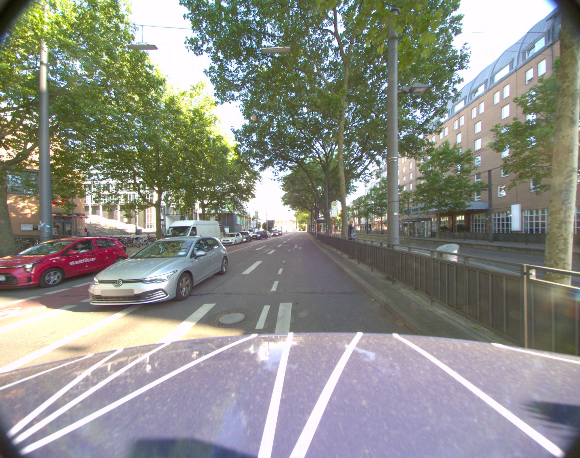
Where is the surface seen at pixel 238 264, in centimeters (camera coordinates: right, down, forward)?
(-261, 167, 1015)

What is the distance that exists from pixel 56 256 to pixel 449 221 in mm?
51281

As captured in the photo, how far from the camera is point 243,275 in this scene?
7605 mm

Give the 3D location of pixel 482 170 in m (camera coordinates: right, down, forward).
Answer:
(30.42, -9.62, 32.44)

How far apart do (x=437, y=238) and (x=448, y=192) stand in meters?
5.47

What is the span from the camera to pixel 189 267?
513 centimetres

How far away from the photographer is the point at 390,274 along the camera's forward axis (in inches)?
197

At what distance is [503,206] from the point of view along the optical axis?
29.2m

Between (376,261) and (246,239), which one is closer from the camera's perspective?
(376,261)

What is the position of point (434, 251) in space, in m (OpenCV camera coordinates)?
(10.45, 1.45, 14.80)

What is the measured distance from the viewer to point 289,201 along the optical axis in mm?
43070

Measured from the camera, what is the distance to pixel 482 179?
32419mm

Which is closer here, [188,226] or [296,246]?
[188,226]

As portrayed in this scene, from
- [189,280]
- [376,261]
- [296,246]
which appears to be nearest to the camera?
[189,280]

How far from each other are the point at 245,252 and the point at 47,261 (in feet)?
34.2

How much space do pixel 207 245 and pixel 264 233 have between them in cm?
2985

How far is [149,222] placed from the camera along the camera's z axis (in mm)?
64220

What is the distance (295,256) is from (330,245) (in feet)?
9.67

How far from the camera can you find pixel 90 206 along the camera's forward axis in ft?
164

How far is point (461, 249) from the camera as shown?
1562 cm

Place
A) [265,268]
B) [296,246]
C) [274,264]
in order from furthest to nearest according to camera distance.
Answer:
[296,246] → [274,264] → [265,268]

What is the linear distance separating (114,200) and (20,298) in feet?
73.5

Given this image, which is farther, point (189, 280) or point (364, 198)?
point (364, 198)
